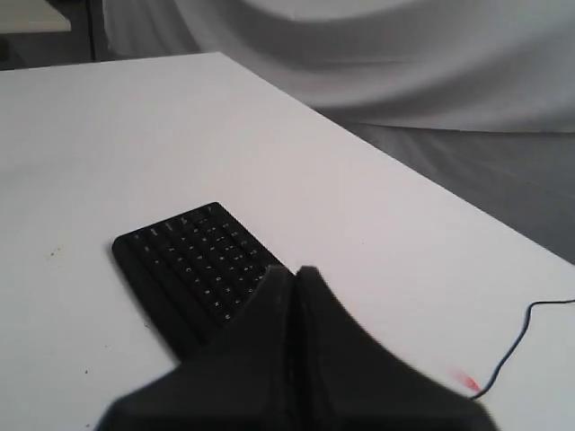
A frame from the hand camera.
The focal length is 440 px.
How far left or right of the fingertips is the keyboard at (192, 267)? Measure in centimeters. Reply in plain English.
For the fingers to line up with the keyboard at (192, 267), the hand should shift 9.9 centimeters to the left.
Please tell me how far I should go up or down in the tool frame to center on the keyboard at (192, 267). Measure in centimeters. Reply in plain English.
For the arm to point straight at the keyboard at (192, 267), its up/down shift in gripper coordinates is 16.2 centimeters down.
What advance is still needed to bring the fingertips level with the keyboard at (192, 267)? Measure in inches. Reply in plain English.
Measured along the approach axis, the fingertips are short of the keyboard at (192, 267) by 12.5 inches.
